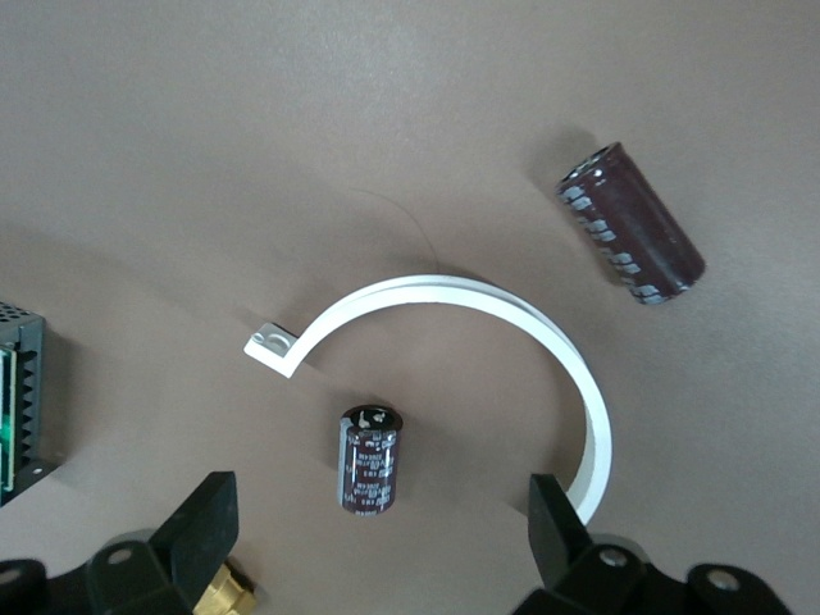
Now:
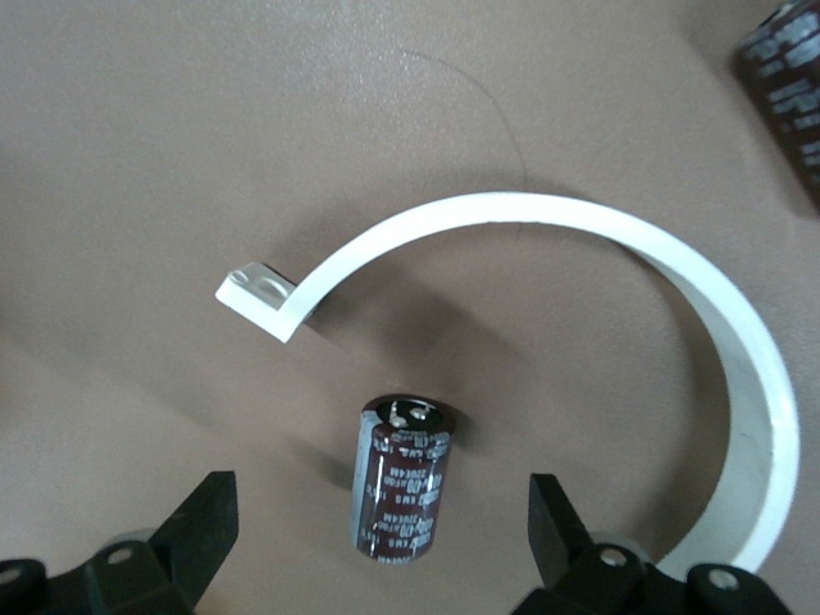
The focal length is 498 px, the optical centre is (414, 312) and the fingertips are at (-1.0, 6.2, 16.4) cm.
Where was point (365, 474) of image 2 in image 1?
[344, 458]
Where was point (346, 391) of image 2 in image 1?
[331, 403]
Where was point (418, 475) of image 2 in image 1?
[376, 458]
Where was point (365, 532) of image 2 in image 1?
[347, 495]
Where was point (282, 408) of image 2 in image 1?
[289, 416]
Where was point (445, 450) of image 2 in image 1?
[395, 441]
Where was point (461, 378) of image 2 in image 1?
[407, 392]
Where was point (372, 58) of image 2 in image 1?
[333, 193]
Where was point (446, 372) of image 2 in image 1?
[396, 388]
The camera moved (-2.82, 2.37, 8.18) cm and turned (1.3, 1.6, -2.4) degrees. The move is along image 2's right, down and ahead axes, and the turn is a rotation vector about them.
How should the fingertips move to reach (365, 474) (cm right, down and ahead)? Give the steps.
Same point in image 1: (344, 458)
Lens distortion: small
Without the rotation = (344, 458) rotated by (-1.3, -1.6, 2.4) degrees = (323, 468)
Shift in x = 323 - 365 = -42 px
Pixels from centre = 323 - 414 = -91 px
Depth = (focal length · move right - pixels from centre · move ahead) / shift = (498 · (-2.82) - (-91) · 8.18) / (-42) = (-1404.36 - (-744.38)) / (-42) = -659.98 / (-42) = 15.7 cm
Right of the camera = (x - centre x) · depth / focal length = (365 - 414) · 15.7 / 498 = -1.5 cm
Down from the camera = (y - centre y) · depth / focal length = (474 - 312) · 15.7 / 498 = 5.1 cm
Offset = (right, down, depth) - fingertips = (-1.5, 5.1, 15.7) - (-1.0, 6.2, 16.4) = (-0.5, -1.1, -0.7) cm
Is that point where the fingertips would close? maybe
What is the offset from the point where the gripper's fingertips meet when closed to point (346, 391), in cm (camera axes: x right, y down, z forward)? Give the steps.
Same point in image 1: (331, 403)
Lens distortion: small
Without the rotation = (331, 403) rotated by (-1.3, -1.6, 2.4) degrees = (312, 411)
Shift in x = 312 - 346 = -34 px
Pixels from centre = 312 - 414 = -102 px
Depth = (focal length · move right - pixels from centre · move ahead) / shift = (498 · (-2.82) - (-102) · 8.18) / (-34) = (-1404.36 - (-834.36)) / (-34) = -570 / (-34) = 16.8 cm
Right of the camera = (x - centre x) · depth / focal length = (346 - 414) · 16.8 / 498 = -2.3 cm
Down from the camera = (y - centre y) · depth / focal length = (391 - 312) · 16.8 / 498 = 2.7 cm
Offset = (right, down, depth) - fingertips = (-2.3, 2.7, 16.8) - (-1.0, 6.2, 16.4) = (-1.3, -3.5, 0.4) cm
Is that point where the fingertips would close? no
